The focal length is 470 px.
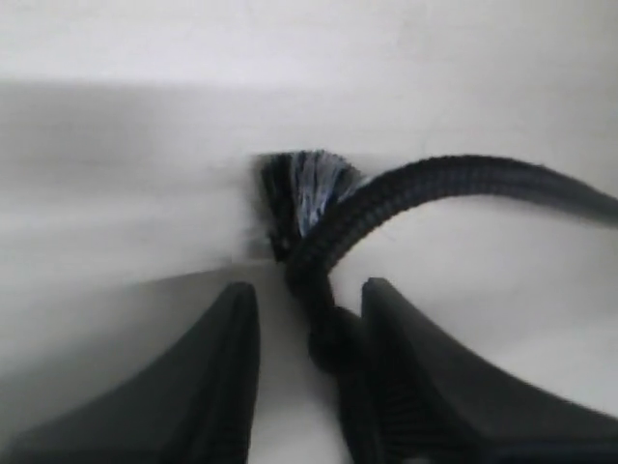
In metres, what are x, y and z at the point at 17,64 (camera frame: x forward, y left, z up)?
(0.113, 0.068, 0.034)

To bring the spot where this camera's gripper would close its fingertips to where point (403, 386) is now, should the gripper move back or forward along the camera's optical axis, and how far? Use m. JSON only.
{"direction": "back", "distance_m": 0.030}

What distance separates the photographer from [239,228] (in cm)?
13.7

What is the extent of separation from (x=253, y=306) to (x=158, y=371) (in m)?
0.044

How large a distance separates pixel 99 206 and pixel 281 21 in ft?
0.231

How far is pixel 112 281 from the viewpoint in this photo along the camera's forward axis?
4.96 inches

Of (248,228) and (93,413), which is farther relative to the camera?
(248,228)

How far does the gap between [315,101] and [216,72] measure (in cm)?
3.0

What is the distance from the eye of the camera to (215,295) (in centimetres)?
13.6

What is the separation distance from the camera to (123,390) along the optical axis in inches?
2.78

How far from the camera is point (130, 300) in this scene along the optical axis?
12.8 cm

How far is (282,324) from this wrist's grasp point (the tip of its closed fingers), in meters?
0.027

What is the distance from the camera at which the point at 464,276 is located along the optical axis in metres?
0.169

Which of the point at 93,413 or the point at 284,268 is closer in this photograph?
the point at 93,413

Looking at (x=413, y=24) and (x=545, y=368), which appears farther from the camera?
(x=545, y=368)

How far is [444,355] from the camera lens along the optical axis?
0.259 feet

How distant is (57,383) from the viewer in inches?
4.87

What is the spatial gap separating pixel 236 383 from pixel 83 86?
80 millimetres

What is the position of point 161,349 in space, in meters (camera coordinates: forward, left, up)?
(0.132, 0.040, -0.038)

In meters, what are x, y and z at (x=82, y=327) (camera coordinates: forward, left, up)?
(0.125, 0.058, -0.030)

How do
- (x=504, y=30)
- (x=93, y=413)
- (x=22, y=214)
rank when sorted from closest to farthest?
(x=93, y=413) → (x=22, y=214) → (x=504, y=30)

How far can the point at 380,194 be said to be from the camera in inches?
4.96

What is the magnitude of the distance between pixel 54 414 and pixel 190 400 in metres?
0.081

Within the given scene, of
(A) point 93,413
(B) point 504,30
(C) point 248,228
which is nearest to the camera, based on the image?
(A) point 93,413

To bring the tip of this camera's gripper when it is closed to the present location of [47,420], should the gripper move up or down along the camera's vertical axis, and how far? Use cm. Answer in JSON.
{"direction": "down", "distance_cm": 2.2}

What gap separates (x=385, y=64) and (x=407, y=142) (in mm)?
25

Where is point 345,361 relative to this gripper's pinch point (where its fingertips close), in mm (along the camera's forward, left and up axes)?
(13, -9, -10)
